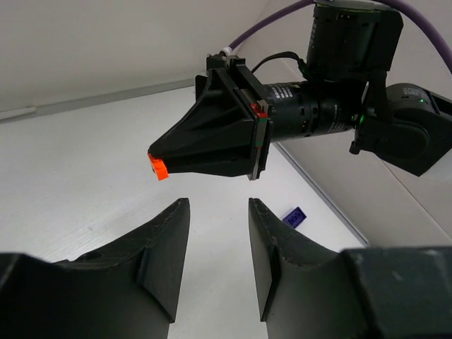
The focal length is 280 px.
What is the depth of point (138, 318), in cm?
6.9
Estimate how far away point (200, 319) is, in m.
0.393
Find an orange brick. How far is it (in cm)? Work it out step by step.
Pixel: (158, 167)
Endpoints: (153, 156), (164, 179)
Span in the image = √((164 − 153)² + (179 − 156)²) = 25 px
Actual span ≈ 1.9 cm
Distance = focal length × actual span / span in the image = 280 × 1.9 / 25 = 21.3 cm
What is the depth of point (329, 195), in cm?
78.0
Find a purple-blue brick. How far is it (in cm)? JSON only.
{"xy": [293, 216], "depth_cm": 60.6}
